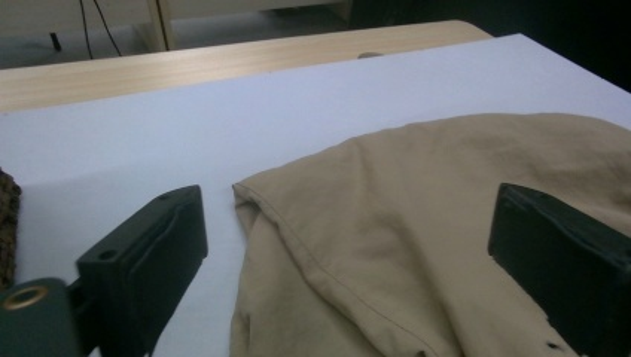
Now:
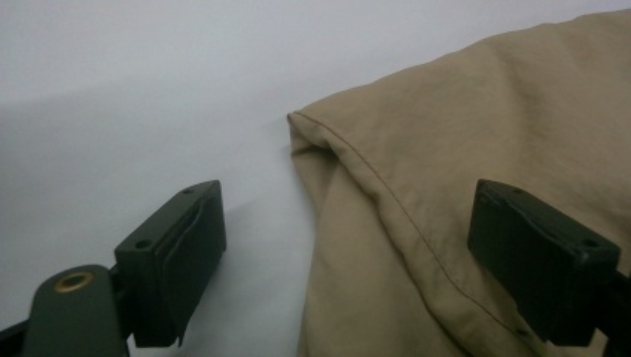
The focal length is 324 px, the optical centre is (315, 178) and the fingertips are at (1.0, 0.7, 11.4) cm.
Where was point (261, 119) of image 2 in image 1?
[215, 187]
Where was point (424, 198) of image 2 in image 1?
[314, 232]
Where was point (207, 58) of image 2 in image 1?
[181, 150]
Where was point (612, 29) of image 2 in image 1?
[423, 133]
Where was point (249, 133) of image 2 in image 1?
[208, 196]
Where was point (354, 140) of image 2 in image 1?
[266, 196]
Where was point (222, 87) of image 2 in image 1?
[191, 168]
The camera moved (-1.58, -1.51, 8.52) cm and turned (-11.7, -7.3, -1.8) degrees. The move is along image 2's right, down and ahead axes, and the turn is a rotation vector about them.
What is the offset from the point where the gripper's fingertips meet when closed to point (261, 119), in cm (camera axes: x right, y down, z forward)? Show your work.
Match in image 1: (215, 187)
Lens distortion: small
With the camera's turn undone = (215, 187) rotated by (11.7, 7.3, 1.8) degrees = (258, 118)
Disparity in x = 258 - 261 = -3 px, too small to triangulate
Depth ≈ 12.8 cm
Right of the camera = (x - centre x) * depth / focal length = (261 - 315) * 12.8 / 324 = -2.1 cm
Down from the camera = (y - centre y) * depth / focal length = (119 - 178) * 12.8 / 324 = -2.3 cm
Offset = (right, down, depth) - fingertips = (-2.1, -2.3, 12.8) - (1.0, 0.7, 11.4) = (-3.1, -3.0, 1.4) cm
If I closed now, would that point be between the fingertips? no
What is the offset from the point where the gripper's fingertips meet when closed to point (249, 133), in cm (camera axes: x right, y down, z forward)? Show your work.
Match in image 1: (208, 196)
Lens distortion: small
With the camera's turn undone = (208, 196) rotated by (11.7, 7.3, 1.8) degrees = (252, 127)
Disparity in y = 127 - 133 = -6 px, too small to triangulate
Depth ≈ 12.4 cm
Right of the camera = (x - centre x) * depth / focal length = (249 - 315) * 12.4 / 324 = -2.5 cm
Down from the camera = (y - centre y) * depth / focal length = (133 - 178) * 12.4 / 324 = -1.7 cm
Offset = (right, down, depth) - fingertips = (-2.5, -1.7, 12.4) - (1.0, 0.7, 11.4) = (-3.5, -2.4, 1.0) cm
If I closed now, would that point be between the fingertips? no
